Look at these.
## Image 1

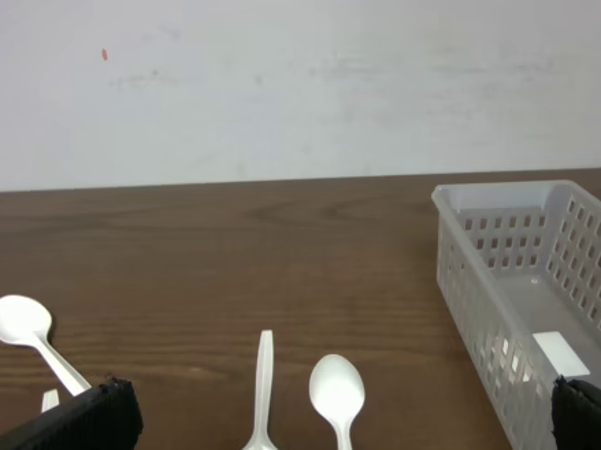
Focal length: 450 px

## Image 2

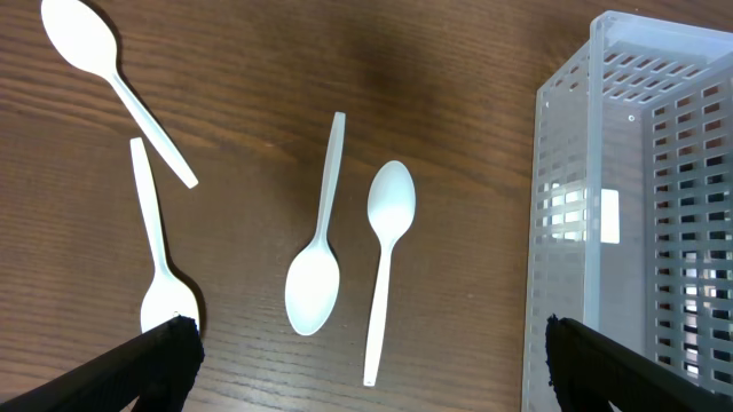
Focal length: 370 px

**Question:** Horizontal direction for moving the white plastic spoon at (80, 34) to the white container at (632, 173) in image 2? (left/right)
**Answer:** right

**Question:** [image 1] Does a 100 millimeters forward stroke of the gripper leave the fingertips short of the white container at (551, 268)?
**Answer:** yes

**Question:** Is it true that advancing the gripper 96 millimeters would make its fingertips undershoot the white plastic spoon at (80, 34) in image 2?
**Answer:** yes

